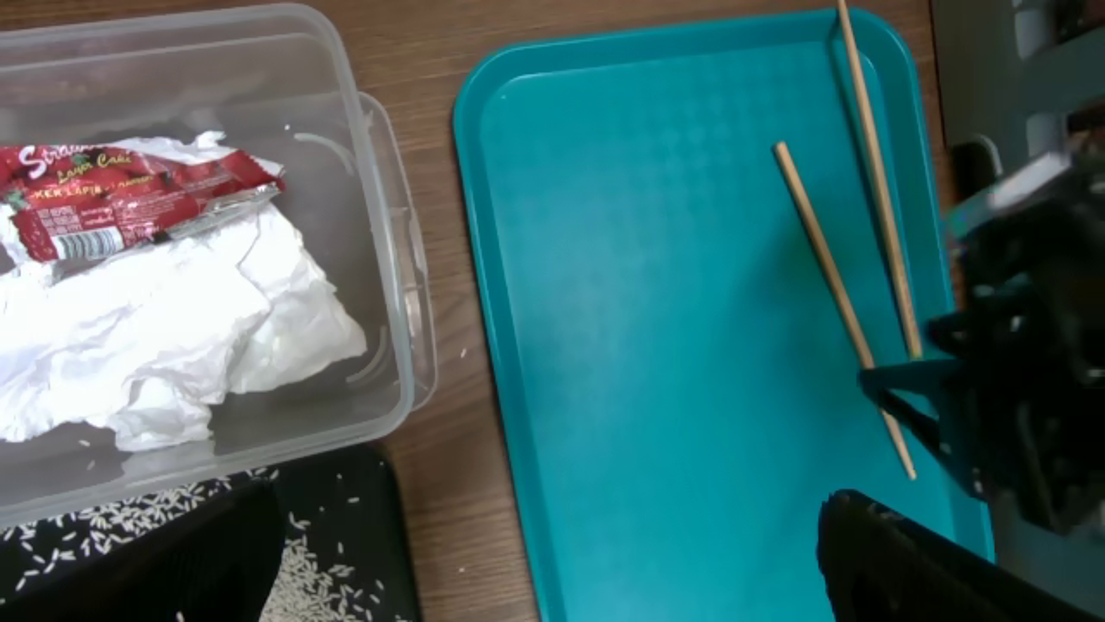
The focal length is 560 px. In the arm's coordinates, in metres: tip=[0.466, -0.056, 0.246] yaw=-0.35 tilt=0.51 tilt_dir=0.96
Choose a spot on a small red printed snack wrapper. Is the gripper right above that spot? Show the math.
Small red printed snack wrapper: at (135, 187)
Where the gripper would land: (493, 382)
Error right in the image ≈ -0.185 m
Error up in the image ≈ 0.101 m
Image right, in the arm's axes = (cos(yaw), sin(yaw)) = (cos(-0.35), sin(-0.35)) = (0.939, -0.343)
Image up, in the arm's axes = (-sin(yaw), cos(yaw)) = (0.343, 0.939)
Move = error right × image right + error up × image up = -0.185 × (0.939, -0.343) + 0.101 × (0.343, 0.939) = (-0.139, 0.158) m
Target = tip + move = (0.466, -0.056) + (-0.139, 0.158) = (0.327, 0.102) m
Length of the move = √((-0.139)² + 0.158²) = 0.210 m
Lined up (within 0.02 m)? 0.210 ≥ 0.02, so no
